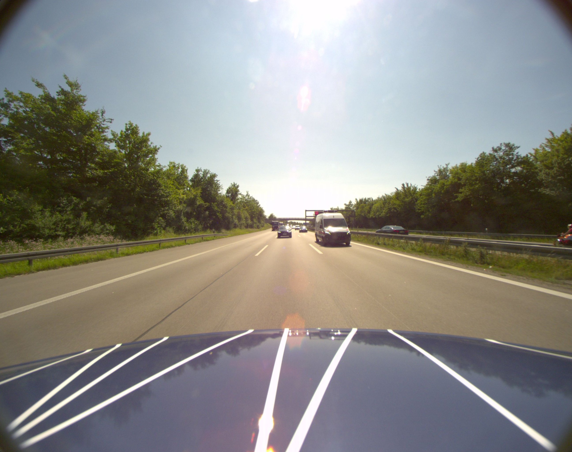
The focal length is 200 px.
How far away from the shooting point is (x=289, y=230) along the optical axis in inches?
1161

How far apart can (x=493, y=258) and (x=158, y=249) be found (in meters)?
19.6

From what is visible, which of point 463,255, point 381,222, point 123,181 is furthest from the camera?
point 381,222

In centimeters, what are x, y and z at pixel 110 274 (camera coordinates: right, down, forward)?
(-680, 178, 772)

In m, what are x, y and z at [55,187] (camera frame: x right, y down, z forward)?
(-14.63, -2.55, 12.71)

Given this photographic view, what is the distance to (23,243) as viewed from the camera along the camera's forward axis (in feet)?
35.6

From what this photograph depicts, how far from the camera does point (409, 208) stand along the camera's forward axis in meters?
46.2

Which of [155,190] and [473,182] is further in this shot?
[473,182]

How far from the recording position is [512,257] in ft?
21.8

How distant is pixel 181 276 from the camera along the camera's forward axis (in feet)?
23.5

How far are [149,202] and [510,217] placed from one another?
147 ft

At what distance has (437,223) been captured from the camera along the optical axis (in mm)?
39995

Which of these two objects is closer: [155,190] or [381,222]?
[155,190]

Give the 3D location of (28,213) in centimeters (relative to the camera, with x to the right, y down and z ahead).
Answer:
(-1427, -81, 1109)

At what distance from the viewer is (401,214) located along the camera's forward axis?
5144cm

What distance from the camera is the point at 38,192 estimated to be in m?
12.3

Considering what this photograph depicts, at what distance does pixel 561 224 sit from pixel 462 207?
1163 cm

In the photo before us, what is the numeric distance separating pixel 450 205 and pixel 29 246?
50.7m

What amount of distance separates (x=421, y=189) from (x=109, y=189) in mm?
57579

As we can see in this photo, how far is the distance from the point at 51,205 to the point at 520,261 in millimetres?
24356

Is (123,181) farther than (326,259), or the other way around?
(123,181)

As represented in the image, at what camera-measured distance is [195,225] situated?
30.1m

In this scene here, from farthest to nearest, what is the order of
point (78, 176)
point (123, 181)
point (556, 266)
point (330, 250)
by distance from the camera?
point (123, 181), point (78, 176), point (330, 250), point (556, 266)
